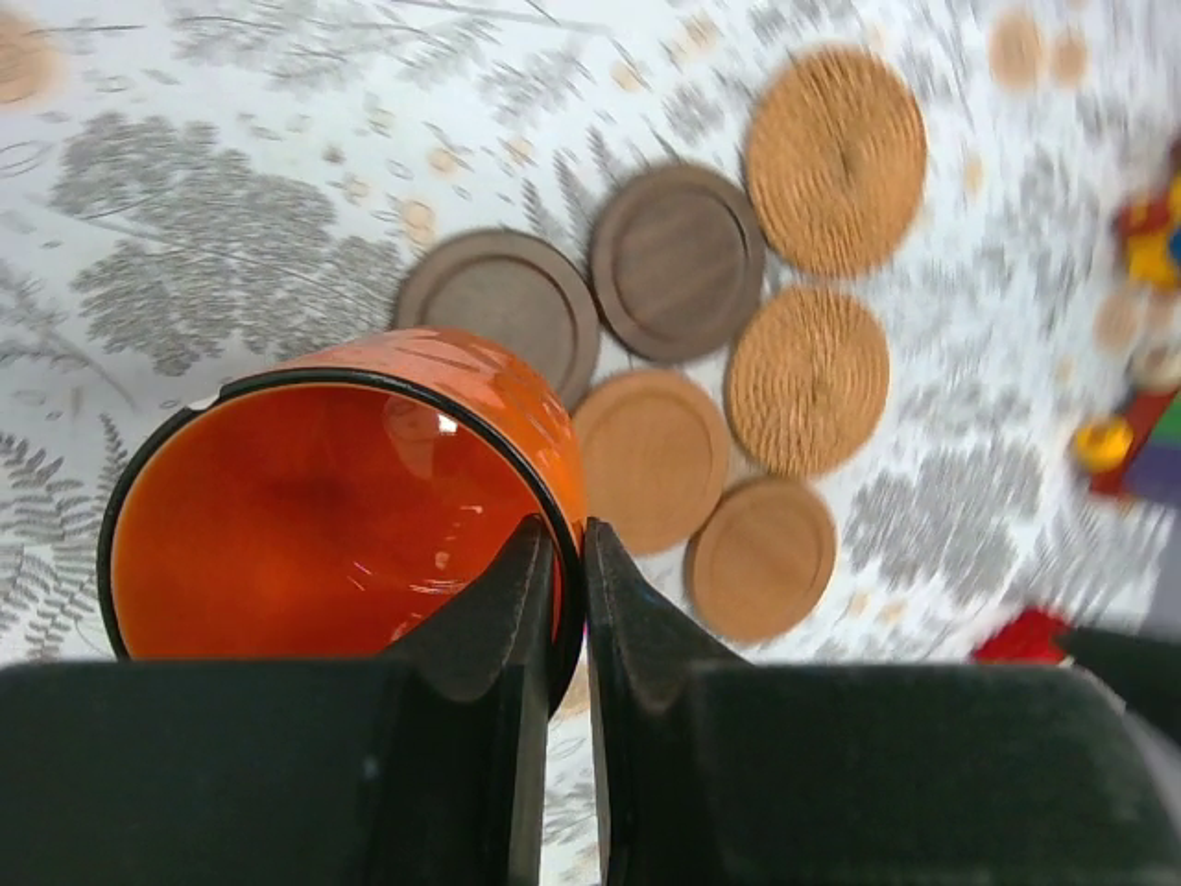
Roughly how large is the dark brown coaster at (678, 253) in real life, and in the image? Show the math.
Actual size: about 8.4 cm
Edge pixels: (643, 176), (712, 349)
Apparent size = sqrt((712 - 643)^2 + (349 - 176)^2) = 186 px
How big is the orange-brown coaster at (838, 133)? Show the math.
Actual size: about 10.4 cm
Edge pixels: (835, 48), (835, 275)
Apparent size = 275 - 48 = 227 px
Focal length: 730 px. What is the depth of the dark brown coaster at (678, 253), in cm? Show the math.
Distance from the camera = focal length * actual size / apparent size = 730 * 8.4 / 186 = 33.0 cm
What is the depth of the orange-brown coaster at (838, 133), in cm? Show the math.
Distance from the camera = focal length * actual size / apparent size = 730 * 10.4 / 227 = 33.4 cm
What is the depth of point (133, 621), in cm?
13.2
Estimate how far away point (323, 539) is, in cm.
18.8
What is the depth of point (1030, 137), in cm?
39.4
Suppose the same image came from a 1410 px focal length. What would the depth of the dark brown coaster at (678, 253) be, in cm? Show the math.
Distance from the camera = focal length * actual size / apparent size = 1410 * 8.4 / 186 = 63.7 cm
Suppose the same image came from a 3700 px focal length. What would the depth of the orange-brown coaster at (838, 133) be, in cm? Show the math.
Distance from the camera = focal length * actual size / apparent size = 3700 * 10.4 / 227 = 169.5 cm
